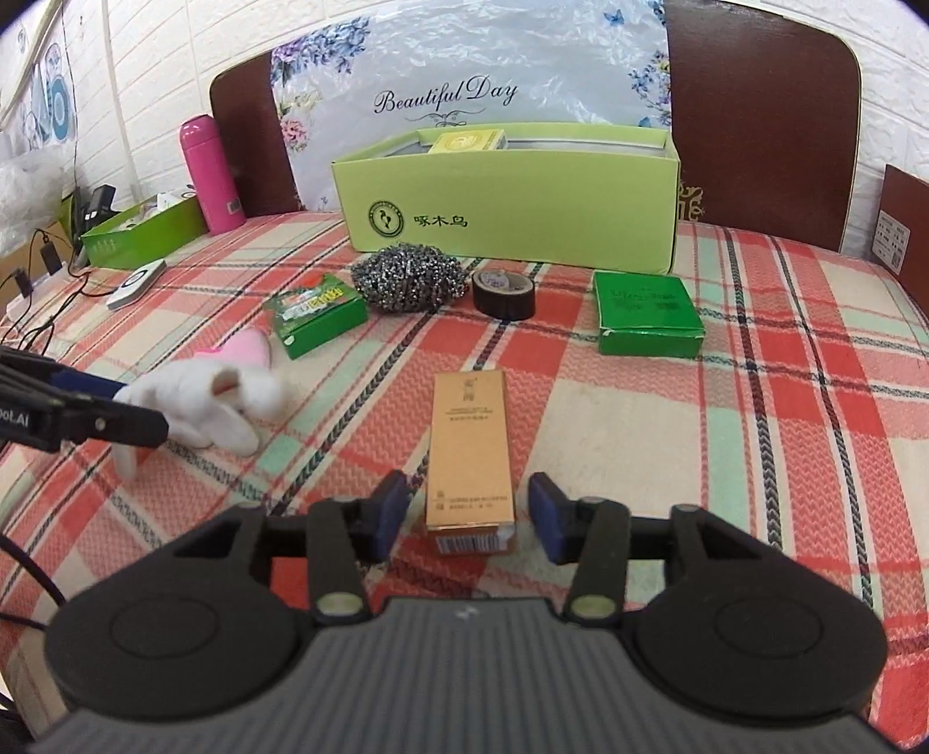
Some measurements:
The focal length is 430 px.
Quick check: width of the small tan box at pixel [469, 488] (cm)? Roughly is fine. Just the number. 3
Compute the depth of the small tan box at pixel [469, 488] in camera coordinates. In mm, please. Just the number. 134
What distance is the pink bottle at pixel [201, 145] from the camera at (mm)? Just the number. 476
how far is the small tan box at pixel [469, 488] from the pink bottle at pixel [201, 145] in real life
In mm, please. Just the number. 640
